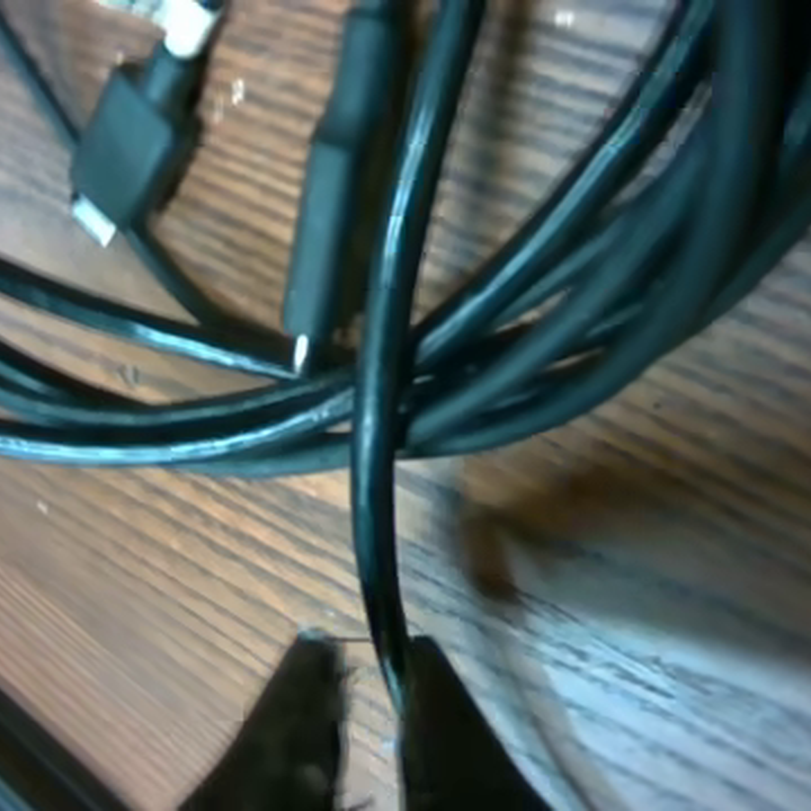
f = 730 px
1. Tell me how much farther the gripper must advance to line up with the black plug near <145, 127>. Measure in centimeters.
3.0
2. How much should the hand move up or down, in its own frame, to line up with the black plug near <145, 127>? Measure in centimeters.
6.4 up
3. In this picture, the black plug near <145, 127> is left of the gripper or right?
left
